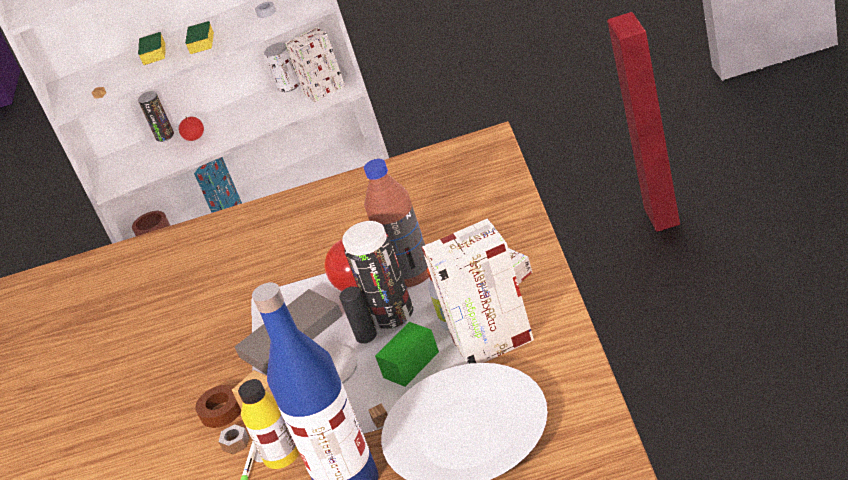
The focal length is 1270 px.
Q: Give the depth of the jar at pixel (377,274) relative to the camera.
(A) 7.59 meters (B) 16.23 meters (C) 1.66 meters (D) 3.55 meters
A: C
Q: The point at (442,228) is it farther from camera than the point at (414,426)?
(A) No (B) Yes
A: B
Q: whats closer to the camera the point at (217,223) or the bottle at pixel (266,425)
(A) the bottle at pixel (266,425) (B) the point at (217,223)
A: A
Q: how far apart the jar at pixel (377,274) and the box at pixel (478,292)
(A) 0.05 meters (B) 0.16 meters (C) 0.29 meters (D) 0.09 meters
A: B
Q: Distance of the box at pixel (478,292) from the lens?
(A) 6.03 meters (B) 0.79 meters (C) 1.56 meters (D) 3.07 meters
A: C
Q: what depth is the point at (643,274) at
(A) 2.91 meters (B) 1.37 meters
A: A
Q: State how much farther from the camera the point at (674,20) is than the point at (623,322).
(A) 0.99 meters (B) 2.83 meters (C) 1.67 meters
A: A
